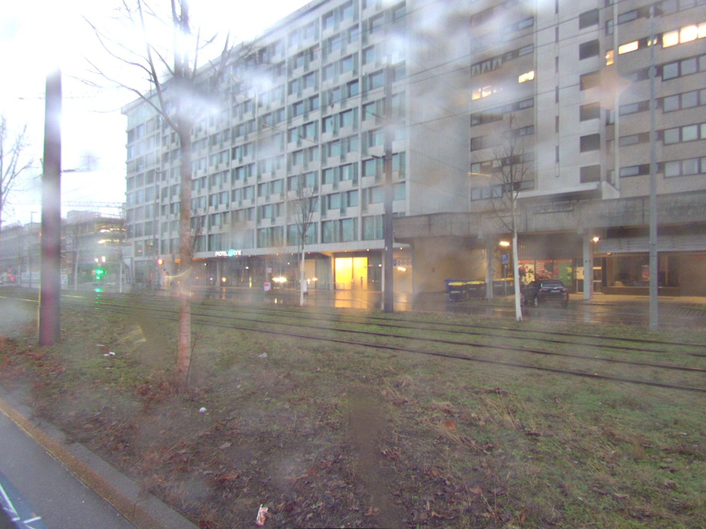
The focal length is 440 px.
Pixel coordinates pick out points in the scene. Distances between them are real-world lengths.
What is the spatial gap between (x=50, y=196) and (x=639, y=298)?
34.2 metres

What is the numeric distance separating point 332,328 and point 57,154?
23.6 ft

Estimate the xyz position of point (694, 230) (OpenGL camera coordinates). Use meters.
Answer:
(24.55, 2.37, -32.08)

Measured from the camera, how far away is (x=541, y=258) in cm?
3876

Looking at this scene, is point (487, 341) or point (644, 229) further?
point (644, 229)

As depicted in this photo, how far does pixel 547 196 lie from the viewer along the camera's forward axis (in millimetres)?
38462

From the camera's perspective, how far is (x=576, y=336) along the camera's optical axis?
10065 millimetres

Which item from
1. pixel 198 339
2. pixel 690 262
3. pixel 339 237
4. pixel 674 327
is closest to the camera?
pixel 198 339

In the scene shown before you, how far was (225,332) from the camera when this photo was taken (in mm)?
10528

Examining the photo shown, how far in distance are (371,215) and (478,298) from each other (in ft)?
51.6

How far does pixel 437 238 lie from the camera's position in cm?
4214

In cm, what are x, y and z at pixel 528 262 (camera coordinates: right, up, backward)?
(1565, 12, -3951)

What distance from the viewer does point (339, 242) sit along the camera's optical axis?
4679 cm

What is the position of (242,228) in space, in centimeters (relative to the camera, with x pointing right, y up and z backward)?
(-1459, 464, -5782)

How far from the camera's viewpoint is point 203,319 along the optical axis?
13760 millimetres

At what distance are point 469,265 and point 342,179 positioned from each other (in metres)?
16.9

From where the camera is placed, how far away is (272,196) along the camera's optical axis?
53946 mm

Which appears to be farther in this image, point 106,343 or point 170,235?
point 170,235

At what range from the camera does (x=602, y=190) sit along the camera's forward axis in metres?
36.2

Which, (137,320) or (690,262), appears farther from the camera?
(690,262)

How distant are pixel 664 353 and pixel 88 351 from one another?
10316 mm

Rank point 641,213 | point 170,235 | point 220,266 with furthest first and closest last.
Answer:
point 170,235, point 220,266, point 641,213

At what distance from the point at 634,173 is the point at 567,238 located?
30.2 feet
